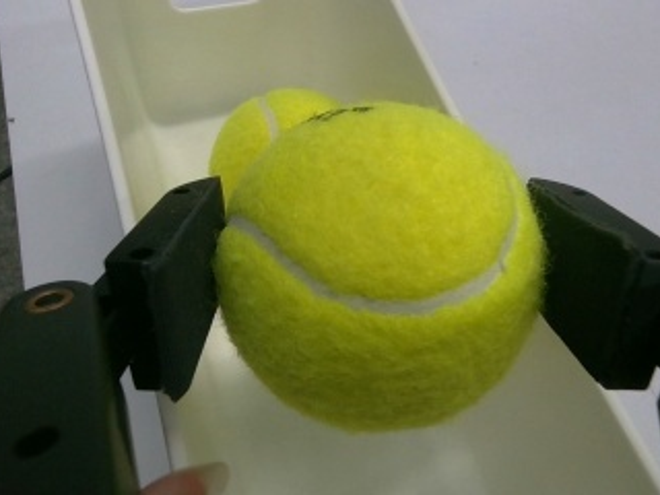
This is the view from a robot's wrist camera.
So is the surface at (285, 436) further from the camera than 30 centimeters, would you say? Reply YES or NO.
NO
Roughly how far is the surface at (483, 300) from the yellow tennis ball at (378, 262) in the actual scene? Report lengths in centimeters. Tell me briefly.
About 1.6 centimeters, straight-line.
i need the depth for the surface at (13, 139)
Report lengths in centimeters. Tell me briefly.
Its depth is about 22.0 centimeters.
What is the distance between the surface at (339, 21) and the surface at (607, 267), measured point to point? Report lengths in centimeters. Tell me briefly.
roughly 15.5 centimeters
